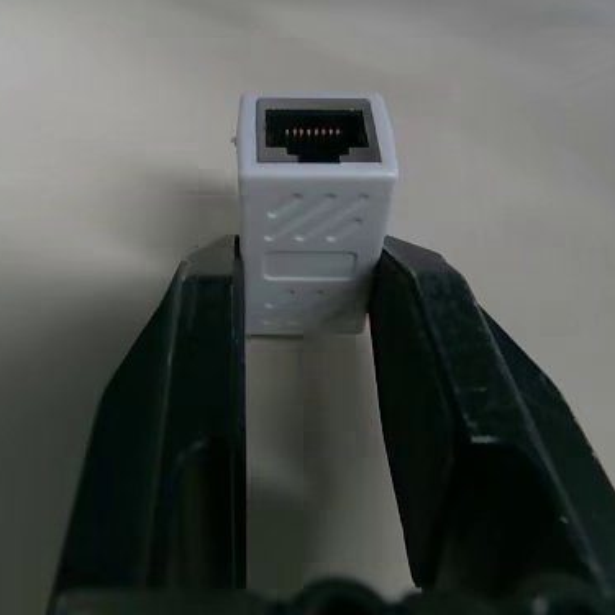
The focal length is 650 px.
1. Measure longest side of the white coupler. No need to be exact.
4 centimeters
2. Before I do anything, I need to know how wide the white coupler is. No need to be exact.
2 centimeters
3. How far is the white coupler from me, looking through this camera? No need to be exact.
8 centimeters
